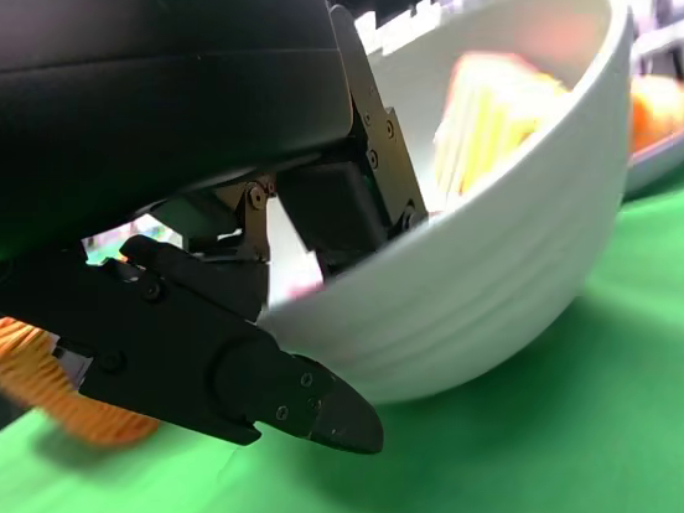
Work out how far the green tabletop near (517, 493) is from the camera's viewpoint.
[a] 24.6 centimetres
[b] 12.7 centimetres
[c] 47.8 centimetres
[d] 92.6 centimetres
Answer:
b
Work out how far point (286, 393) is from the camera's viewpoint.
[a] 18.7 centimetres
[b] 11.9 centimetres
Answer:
b
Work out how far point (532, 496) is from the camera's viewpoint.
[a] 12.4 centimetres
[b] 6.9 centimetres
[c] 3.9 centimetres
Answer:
a
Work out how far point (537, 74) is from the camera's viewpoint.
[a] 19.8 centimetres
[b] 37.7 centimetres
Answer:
a
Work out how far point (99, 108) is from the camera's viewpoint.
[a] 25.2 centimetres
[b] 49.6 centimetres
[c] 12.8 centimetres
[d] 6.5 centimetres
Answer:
d
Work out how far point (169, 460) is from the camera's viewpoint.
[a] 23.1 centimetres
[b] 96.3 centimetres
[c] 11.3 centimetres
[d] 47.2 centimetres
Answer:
a
